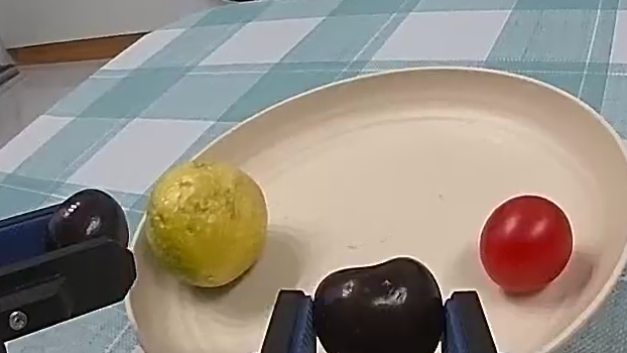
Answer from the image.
Which is wider when you consider the real objects, the yellow-green guava or the red cherry tomato near 526,244?
(1) the yellow-green guava
(2) the red cherry tomato
(1) the yellow-green guava
The yellow-green guava is the destination. Which way should the cream plate near 428,131 be pushed: left or right?
(1) right
(2) left
(2) left
The red cherry tomato near 526,244 is fixed in place; which horizontal direction should the cream plate near 428,131 be shifted to reach it?
(1) right
(2) left
(1) right
Tell me: is the cream plate near 428,131 closer to or farther from the camera than the red cherry tomato near 526,244?
(1) closer
(2) farther
(2) farther
For reaching the red cherry tomato near 526,244, does the cream plate near 428,131 go up or down in the picture?
(1) down
(2) up
(1) down
To head to the cream plate near 428,131, should the yellow-green guava move down or up in the image?
(1) up
(2) down
(1) up
